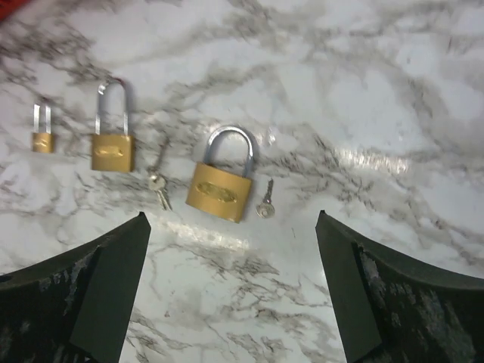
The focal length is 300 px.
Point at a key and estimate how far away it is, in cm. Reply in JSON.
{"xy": [156, 183], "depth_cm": 36.0}
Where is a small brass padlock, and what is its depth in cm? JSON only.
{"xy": [42, 140], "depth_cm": 39.2}
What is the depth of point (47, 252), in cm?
41.3
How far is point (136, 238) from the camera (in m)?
0.132
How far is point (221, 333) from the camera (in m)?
0.352
